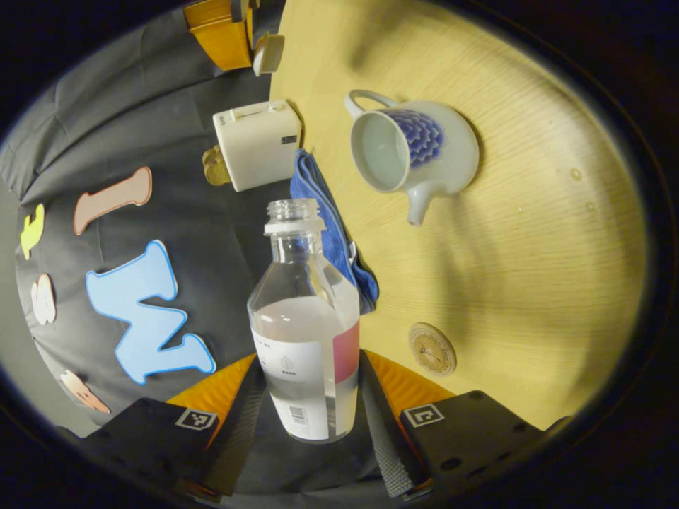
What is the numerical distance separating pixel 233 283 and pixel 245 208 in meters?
0.20

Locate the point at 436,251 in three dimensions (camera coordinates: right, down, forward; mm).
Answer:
(97, -4, 210)

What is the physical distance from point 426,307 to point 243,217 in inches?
17.30

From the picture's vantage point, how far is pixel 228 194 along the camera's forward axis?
48.2 cm

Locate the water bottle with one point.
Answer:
(305, 332)

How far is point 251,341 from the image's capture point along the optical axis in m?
0.44

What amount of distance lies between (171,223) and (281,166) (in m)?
0.31

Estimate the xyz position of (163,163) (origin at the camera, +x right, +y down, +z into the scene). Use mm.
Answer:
(-486, -305, 441)

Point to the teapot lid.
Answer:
[267,54]

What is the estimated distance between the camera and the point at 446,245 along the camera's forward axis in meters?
0.19

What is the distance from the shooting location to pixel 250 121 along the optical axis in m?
0.31

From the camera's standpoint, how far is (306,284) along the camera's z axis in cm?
9.6

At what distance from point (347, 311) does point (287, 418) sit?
9.1 centimetres

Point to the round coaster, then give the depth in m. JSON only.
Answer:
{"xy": [431, 348], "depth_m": 0.247}

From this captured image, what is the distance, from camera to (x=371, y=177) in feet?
0.39

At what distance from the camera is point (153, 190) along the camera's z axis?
1.379ft

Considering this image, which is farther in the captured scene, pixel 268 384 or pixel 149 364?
pixel 149 364

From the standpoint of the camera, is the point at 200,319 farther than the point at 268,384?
Yes

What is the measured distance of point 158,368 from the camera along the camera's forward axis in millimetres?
332

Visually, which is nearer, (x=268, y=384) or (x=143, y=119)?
(x=268, y=384)
